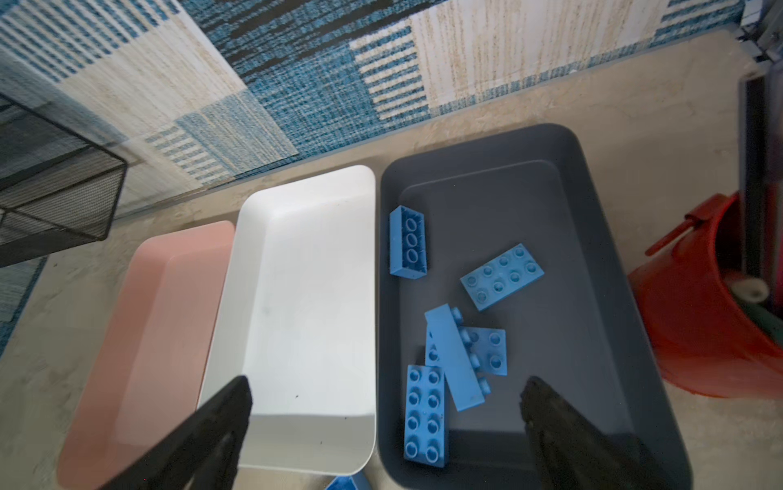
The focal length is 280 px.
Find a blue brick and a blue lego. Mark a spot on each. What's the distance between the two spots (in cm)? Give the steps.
Blue brick: pixel (425, 450), depth ≈ 20.7 cm
Blue lego: pixel (509, 271), depth ≈ 24.4 cm
Offset in the image plane ≈ 14.6 cm
Depth offset = 24.4 - 20.7 = 3.7 cm
Total distance = √(offset in the image plane² + depth offset²) = √(14.6² + 3.7²) = 15.1 cm
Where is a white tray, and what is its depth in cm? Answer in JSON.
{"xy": [295, 327], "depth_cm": 30.7}
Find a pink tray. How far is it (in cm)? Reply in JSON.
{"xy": [142, 388], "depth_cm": 34.8}
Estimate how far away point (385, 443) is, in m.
0.21
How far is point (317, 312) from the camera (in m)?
0.31
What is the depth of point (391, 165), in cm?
29.7
